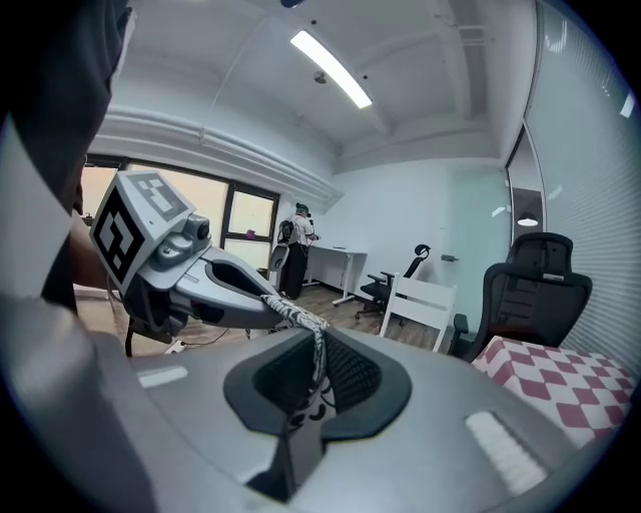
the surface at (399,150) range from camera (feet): 7.3
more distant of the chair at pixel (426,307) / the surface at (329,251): surface at (329,251)
